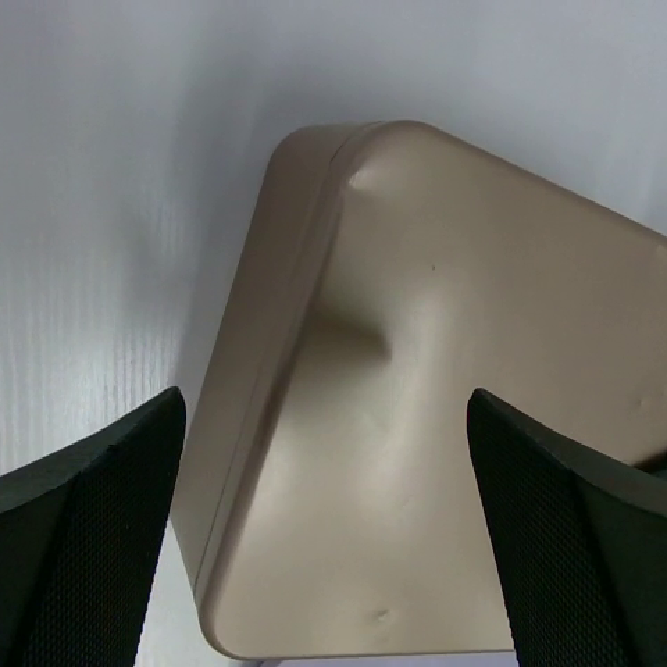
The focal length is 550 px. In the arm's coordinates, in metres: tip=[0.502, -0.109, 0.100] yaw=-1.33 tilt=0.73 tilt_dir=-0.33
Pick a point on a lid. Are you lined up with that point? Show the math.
Lid: at (475, 361)
Where the gripper would land, going straight down: (310, 391)
Error right in the image ≈ 0.057 m
Error up in the image ≈ 0.001 m
Image right, in the arm's axes = (cos(yaw), sin(yaw)) = (cos(-1.33), sin(-1.33)) = (0.238, -0.971)
Image up, in the arm's axes = (-sin(yaw), cos(yaw)) = (0.971, 0.238)
Move = error right * image right + error up * image up = 0.057 * (0.238, -0.971) + 0.001 * (0.971, 0.238) = (0.015, -0.055) m
Goal = tip + move = (0.502, -0.109) + (0.015, -0.055) = (0.517, -0.164) m
Length of the move = sqrt(0.015^2 + (-0.055)^2) = 0.057 m
Lined up (within 0.02 m)? 0.057 >= 0.02, so no
